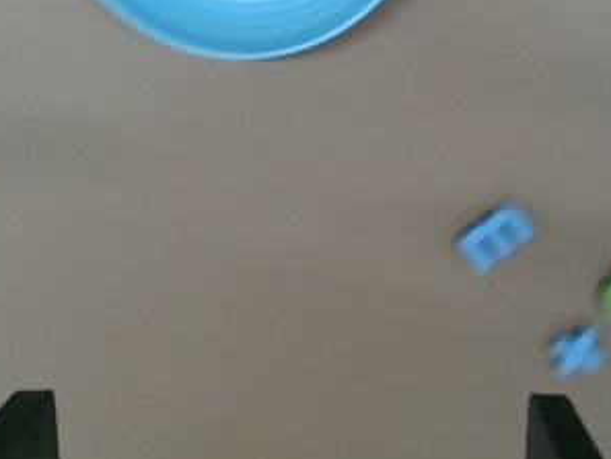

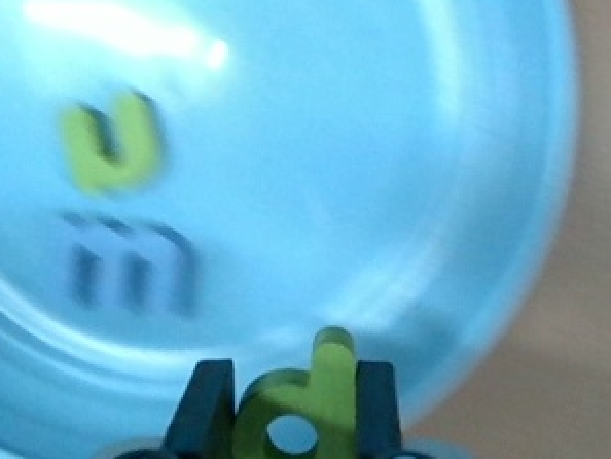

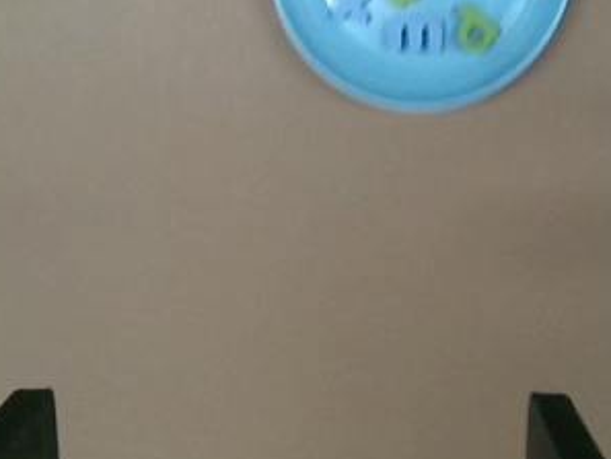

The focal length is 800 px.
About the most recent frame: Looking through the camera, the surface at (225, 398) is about 62.5 centimetres away.
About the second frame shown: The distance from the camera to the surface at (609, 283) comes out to 22.3 centimetres.
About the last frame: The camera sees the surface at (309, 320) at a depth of 60.0 centimetres.
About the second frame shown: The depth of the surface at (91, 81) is 21.1 centimetres.
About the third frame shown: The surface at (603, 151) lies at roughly 53.9 centimetres from the camera.
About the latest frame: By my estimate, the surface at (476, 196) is 56.0 centimetres from the camera.
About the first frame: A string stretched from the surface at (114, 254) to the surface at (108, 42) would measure 12.4 centimetres.
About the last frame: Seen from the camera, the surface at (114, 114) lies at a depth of 58.5 centimetres.
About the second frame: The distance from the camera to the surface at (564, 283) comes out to 22.3 centimetres.
